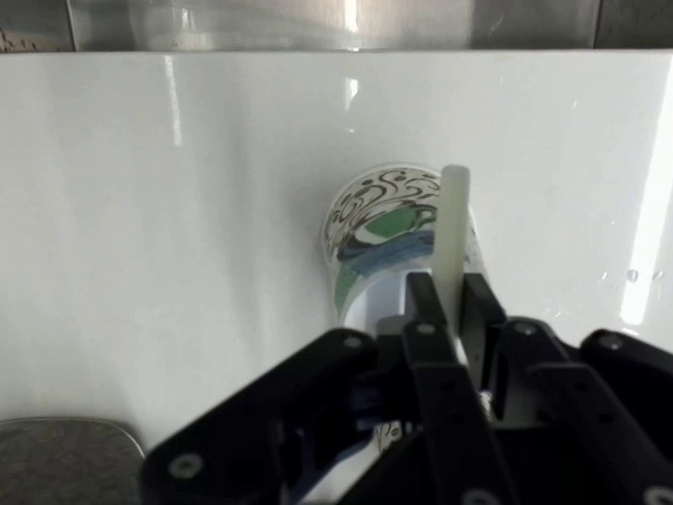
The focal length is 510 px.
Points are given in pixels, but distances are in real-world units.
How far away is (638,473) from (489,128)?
0.23 m

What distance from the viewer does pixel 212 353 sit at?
0.34 metres

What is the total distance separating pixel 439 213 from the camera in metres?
0.17

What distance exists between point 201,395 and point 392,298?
20.9 cm

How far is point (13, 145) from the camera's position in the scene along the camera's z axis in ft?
0.95

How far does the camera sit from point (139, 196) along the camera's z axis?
29.9 centimetres

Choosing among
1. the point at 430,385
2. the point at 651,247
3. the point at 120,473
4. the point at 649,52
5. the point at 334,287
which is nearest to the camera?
the point at 430,385

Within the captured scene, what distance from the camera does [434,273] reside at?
17.1 cm

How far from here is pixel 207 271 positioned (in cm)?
31.5

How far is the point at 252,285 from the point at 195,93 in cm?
11.5

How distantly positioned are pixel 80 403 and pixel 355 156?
25.2 centimetres

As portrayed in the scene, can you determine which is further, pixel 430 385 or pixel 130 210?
pixel 130 210

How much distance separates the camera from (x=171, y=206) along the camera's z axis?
0.986 ft

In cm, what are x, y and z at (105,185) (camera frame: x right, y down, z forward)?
(-13.2, -3.8, 29.7)

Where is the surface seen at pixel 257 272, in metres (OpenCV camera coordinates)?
(-0.048, 0.012, 0.314)

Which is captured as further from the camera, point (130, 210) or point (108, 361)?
point (108, 361)

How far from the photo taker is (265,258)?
310mm

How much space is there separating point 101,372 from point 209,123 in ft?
0.60

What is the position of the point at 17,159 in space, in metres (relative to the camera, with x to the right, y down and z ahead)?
(-0.178, -0.052, 0.294)

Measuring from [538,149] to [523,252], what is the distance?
6.1 cm

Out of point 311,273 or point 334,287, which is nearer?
point 334,287

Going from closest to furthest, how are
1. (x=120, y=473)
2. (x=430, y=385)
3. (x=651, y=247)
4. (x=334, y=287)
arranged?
(x=430, y=385)
(x=334, y=287)
(x=651, y=247)
(x=120, y=473)

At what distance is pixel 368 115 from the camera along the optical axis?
277 mm
